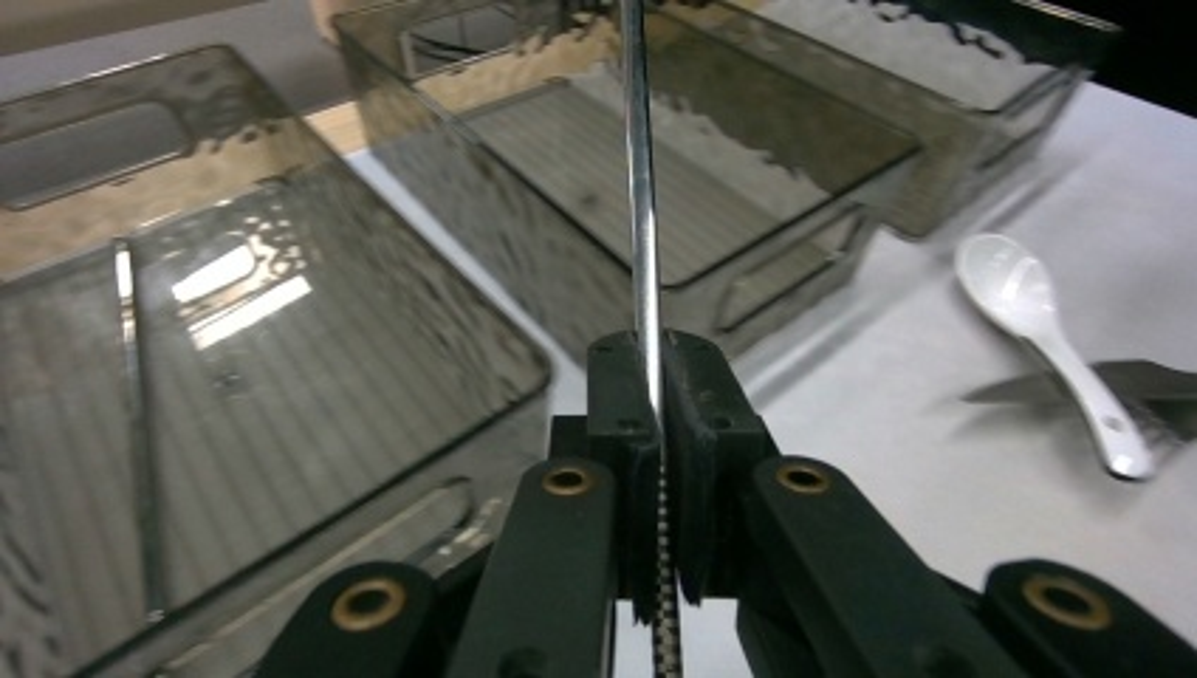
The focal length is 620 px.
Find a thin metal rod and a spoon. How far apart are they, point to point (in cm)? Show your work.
Thin metal rod: at (125, 281), depth ≈ 28.8 cm
Spoon: at (1000, 269), depth ≈ 29.6 cm
Difference across the image ≈ 42.0 cm
Depth difference = 29.6 − 28.8 = 0.8 cm
Total distance = √(difference across the image² + depth difference²) = √(42.0² + 0.8²) = 42.0 cm
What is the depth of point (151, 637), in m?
0.124
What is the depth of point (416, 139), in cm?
29.6
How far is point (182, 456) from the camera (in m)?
0.229
